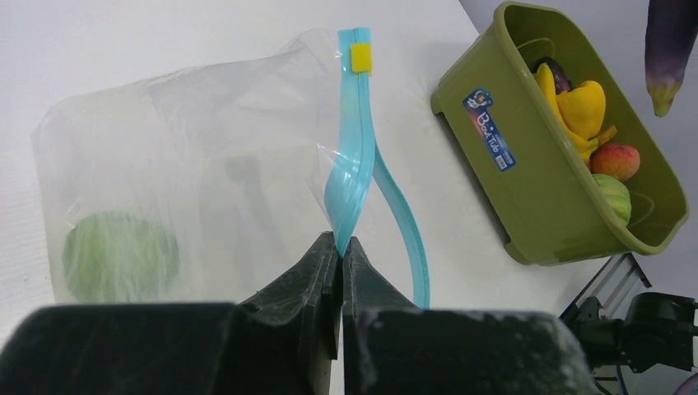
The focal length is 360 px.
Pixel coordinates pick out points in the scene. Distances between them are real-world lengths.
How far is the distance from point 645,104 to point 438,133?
394mm

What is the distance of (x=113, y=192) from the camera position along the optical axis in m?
0.32

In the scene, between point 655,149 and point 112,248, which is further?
point 655,149

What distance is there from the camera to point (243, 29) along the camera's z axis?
1.536ft

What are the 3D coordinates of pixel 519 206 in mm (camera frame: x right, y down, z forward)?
(208, 6, 445)

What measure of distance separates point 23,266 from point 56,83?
0.17 metres

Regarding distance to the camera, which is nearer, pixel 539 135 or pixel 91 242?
pixel 91 242

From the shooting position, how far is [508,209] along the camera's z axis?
460mm

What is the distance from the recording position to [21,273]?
10.36 inches

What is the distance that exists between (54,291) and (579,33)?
70.6 centimetres

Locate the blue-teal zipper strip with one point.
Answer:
(352,177)

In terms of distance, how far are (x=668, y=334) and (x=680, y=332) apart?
1.2 cm

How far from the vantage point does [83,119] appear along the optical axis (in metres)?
0.33

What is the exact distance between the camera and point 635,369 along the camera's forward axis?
47.3cm

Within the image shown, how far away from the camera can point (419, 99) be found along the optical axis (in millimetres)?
533

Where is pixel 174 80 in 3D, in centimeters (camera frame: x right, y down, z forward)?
(-19.6, -13.3, 38.8)

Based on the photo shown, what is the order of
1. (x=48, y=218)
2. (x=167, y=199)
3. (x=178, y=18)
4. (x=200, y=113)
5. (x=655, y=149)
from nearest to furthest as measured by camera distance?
(x=48, y=218) → (x=167, y=199) → (x=200, y=113) → (x=178, y=18) → (x=655, y=149)

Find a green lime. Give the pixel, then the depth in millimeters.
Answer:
(119, 255), 302 millimeters

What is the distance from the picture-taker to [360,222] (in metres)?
0.42
